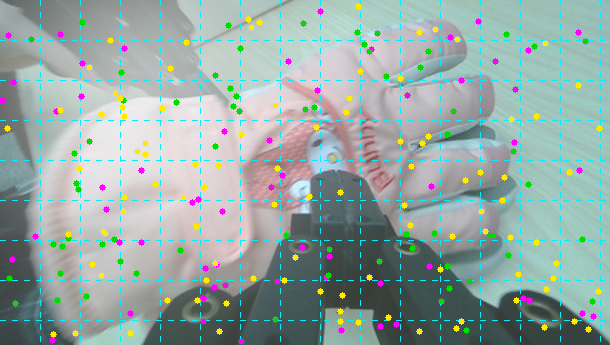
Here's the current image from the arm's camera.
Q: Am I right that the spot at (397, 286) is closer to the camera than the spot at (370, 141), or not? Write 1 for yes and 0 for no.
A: 1
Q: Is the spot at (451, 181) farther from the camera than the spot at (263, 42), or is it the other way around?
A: spot at (263, 42)
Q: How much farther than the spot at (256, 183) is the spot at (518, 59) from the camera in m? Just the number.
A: 0.132
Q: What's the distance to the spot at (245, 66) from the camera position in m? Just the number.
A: 0.289
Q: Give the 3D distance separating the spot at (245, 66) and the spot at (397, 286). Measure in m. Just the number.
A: 0.269
